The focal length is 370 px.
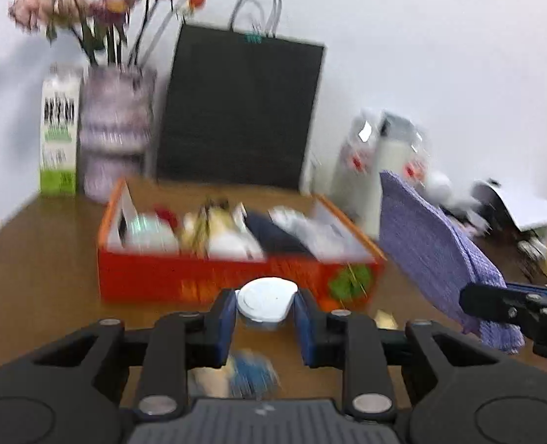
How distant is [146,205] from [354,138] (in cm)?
43.2

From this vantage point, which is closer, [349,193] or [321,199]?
[321,199]

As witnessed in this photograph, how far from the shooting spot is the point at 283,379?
0.312 metres

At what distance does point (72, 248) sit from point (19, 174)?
378mm

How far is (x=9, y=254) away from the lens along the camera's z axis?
1.274 feet

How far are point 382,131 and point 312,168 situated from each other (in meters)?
0.148

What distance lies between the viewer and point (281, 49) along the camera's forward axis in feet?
1.846

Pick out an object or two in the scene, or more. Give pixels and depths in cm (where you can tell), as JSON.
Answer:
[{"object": "crumpled blue wrapper", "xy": [250, 375], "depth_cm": 28.6}, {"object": "red cardboard box", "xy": [172, 277], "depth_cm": 36.0}, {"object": "small white rounded case", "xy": [267, 302]}, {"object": "cloth", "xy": [432, 243]}, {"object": "brown table", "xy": [24, 272], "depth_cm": 36.6}]

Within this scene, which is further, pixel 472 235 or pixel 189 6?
pixel 472 235

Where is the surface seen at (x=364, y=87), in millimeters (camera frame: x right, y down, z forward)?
(189, -276, 707)

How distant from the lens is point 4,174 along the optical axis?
0.648 meters

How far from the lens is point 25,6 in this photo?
1.163 ft

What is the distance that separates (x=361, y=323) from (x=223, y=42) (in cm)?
56.4

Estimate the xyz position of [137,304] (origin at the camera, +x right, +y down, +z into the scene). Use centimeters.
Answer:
(-14.5, 9.0, 36.8)

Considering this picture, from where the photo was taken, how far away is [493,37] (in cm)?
69.0

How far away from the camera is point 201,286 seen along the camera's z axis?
14.72 inches

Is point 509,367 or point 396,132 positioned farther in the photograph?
point 396,132

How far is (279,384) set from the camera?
30.6 cm
